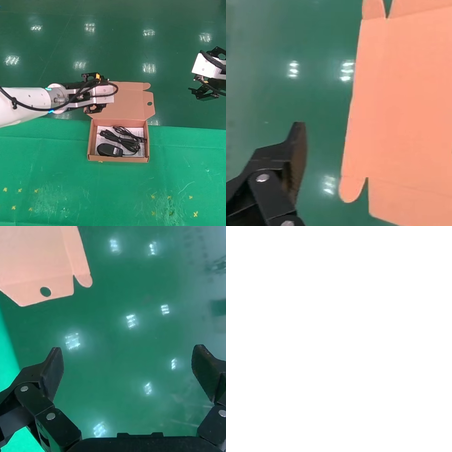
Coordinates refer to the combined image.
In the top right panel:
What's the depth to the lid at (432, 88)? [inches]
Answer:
15.9 inches
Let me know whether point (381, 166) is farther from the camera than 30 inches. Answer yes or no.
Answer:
no
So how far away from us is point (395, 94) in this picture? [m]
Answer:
0.450 meters
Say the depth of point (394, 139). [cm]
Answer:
44.1 centimeters
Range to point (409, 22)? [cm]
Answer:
45.2 centimeters
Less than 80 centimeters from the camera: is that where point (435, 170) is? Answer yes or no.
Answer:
yes
